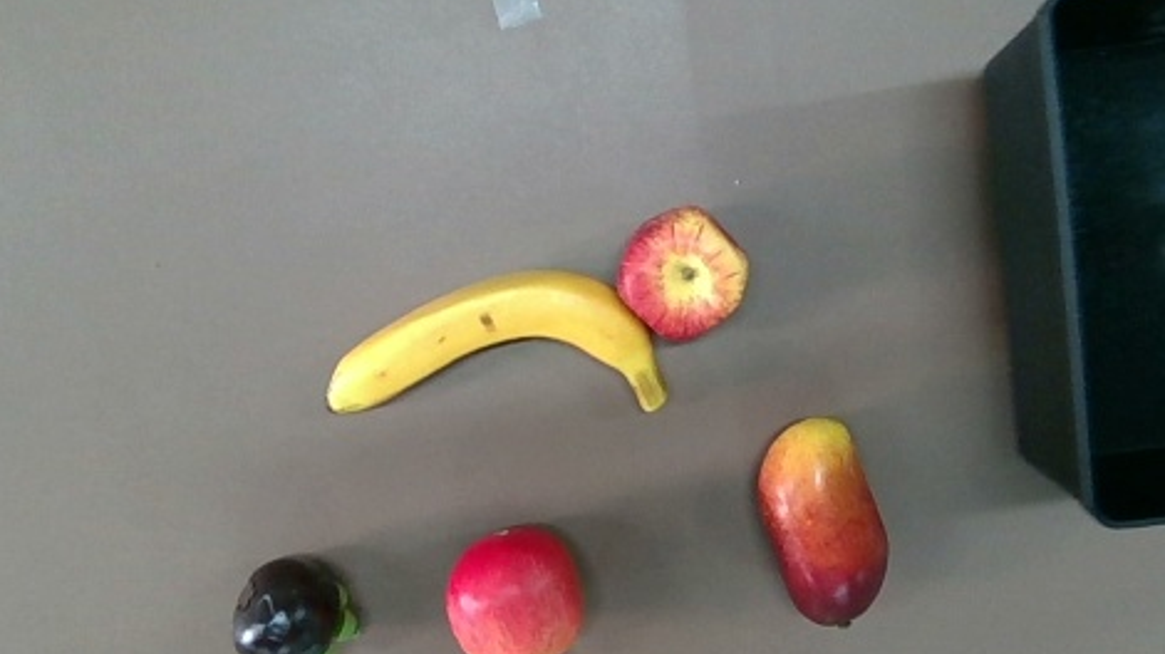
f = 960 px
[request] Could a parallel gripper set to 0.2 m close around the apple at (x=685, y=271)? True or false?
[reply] true
